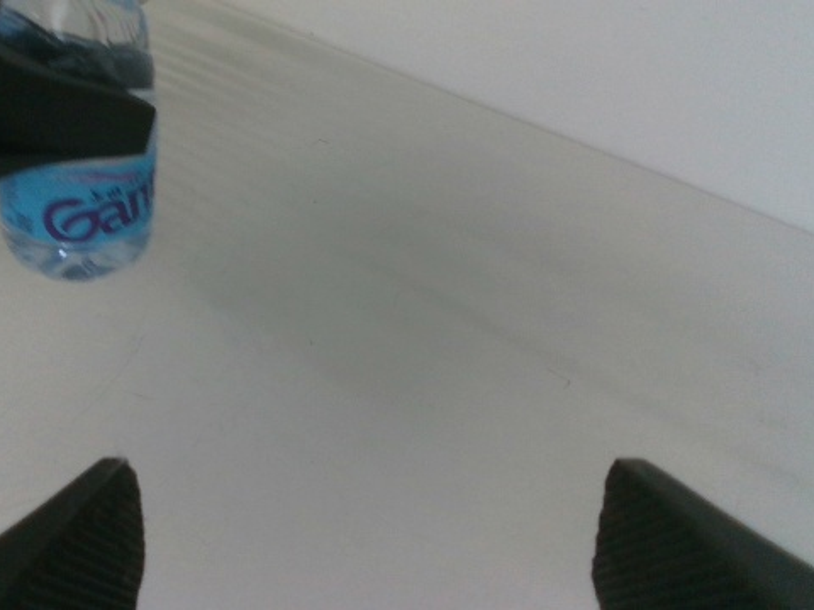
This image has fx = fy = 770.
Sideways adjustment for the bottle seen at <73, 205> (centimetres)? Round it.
Just about 10 centimetres left.
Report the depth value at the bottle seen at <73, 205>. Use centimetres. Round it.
Its depth is about 29 centimetres.
